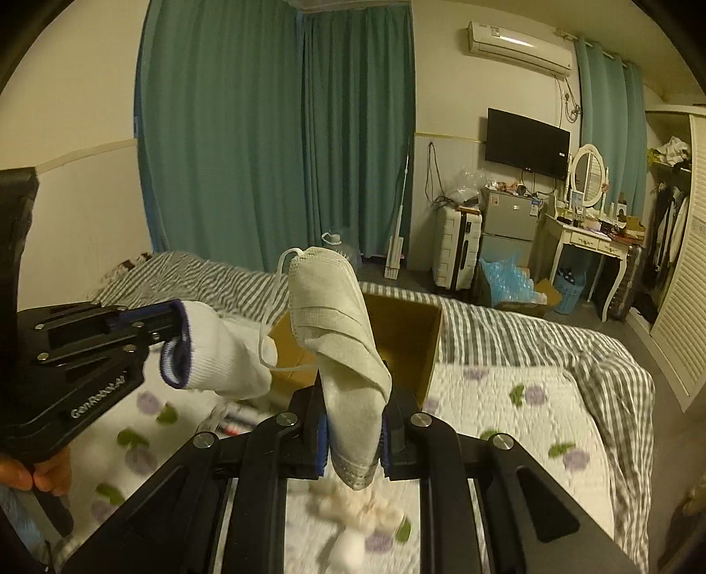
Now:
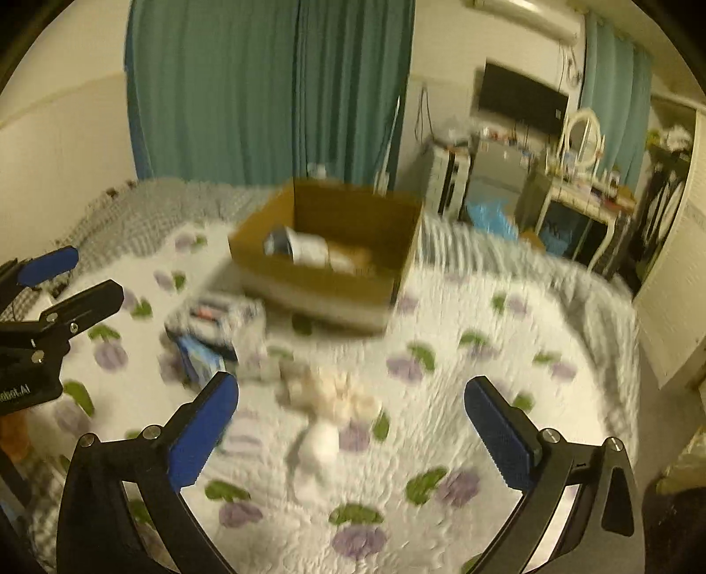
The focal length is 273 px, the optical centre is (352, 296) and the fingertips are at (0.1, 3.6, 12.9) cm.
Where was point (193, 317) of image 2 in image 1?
[221, 432]
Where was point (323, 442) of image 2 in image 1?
[351, 550]
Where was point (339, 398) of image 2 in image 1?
[365, 511]
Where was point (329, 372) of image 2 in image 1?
[355, 492]
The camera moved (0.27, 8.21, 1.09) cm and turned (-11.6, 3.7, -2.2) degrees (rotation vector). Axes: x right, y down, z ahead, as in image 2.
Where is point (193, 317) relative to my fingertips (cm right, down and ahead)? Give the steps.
In image 1: (221, 432)
Lens distortion: too large to triangulate
Depth by eye: about 29.0 cm
Right of the camera: about -19.2 cm
Down from the camera: about 2.6 cm
Offset = (right, down, depth) - fingertips = (-19.2, 2.6, 29.0) - (0.1, 3.6, 12.9) = (-19.3, -1.0, 16.1) cm
Would the fingertips close on that exact spot? no
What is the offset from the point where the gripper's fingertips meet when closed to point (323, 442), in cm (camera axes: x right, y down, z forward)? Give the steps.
In image 1: (351, 550)
Lens distortion: too large to triangulate
Depth by eye: about 23.9 cm
Right of the camera: about -2.8 cm
Down from the camera: about 14.3 cm
Offset = (right, down, depth) - fingertips = (-2.8, 14.3, 23.9) - (0.1, 3.6, 12.9) = (-2.9, 10.7, 11.0) cm
Would the fingertips close on that exact spot? no
